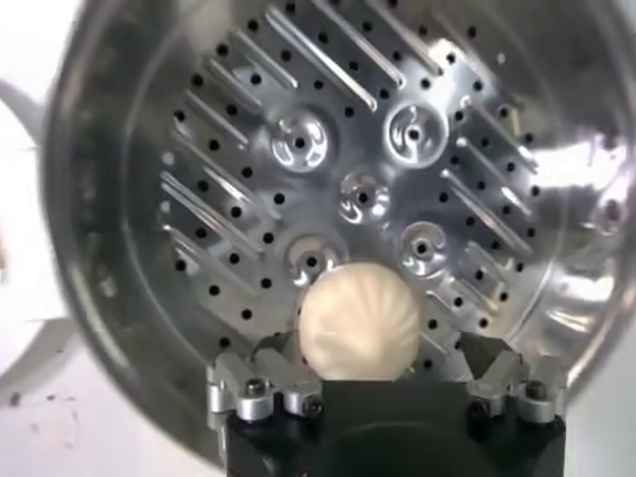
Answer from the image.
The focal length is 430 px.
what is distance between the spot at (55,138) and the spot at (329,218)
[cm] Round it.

approx 15 cm

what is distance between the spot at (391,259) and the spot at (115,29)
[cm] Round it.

approx 20 cm

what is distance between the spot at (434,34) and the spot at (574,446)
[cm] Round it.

approx 50 cm

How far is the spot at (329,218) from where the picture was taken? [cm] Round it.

Somewhere near 28 cm.

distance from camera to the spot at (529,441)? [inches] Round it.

It's 5 in away.

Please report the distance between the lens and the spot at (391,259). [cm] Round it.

Roughly 28 cm.

